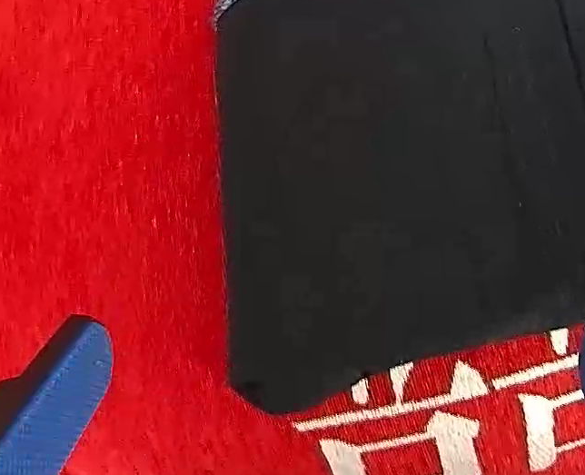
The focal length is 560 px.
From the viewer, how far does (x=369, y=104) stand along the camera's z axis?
219 millimetres

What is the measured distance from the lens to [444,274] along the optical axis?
21.7cm

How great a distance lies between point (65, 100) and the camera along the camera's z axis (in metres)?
0.324

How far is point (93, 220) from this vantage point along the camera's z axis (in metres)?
0.321

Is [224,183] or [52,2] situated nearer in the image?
[224,183]

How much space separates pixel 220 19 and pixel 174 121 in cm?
8.2

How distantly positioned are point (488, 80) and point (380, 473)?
0.227m

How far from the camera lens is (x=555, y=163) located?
211 millimetres

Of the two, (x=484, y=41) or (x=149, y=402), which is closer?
(x=484, y=41)

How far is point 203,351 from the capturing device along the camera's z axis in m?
0.311

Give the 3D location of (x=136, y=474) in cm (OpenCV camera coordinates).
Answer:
(-10.3, 15.7, 33.7)

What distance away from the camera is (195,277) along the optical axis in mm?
307

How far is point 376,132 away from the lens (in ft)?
0.720

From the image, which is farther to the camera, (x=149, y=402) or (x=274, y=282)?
(x=149, y=402)

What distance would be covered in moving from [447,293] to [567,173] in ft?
0.231

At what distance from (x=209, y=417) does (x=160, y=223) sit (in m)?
0.115

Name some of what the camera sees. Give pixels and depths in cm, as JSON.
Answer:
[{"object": "red cushion", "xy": [20, 84], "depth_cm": 33.1}, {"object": "black pants", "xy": [474, 166], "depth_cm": 21.5}]

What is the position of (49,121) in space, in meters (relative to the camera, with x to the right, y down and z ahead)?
(-0.154, -0.068, 0.326)
